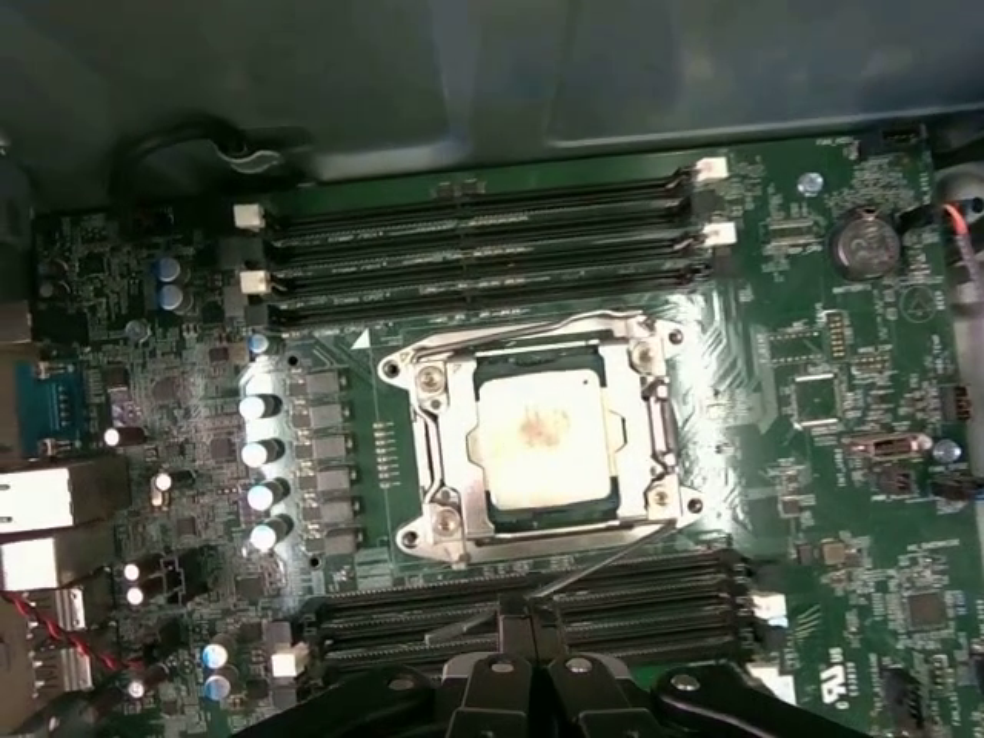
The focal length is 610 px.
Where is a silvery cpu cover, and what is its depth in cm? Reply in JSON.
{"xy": [458, 446], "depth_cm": 19.3}
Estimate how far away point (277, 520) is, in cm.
19.6
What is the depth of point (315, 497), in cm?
19.7
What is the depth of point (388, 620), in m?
0.20
